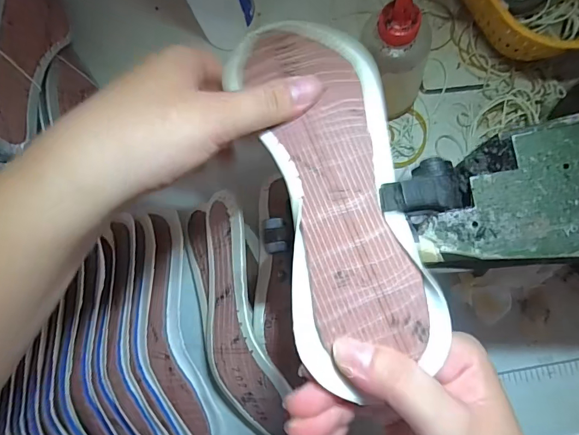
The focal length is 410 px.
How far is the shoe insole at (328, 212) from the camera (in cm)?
22.0
